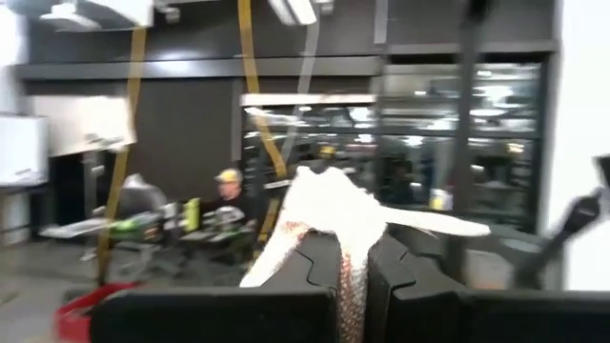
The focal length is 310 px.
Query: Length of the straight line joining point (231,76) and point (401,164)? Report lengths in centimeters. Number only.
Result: 206.0
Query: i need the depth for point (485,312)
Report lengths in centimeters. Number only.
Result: 3.4
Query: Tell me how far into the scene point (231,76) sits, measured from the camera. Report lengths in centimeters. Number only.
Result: 327.4
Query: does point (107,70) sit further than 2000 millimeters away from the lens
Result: yes
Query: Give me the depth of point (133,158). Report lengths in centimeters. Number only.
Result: 346.2
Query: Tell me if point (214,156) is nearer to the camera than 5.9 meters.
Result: yes
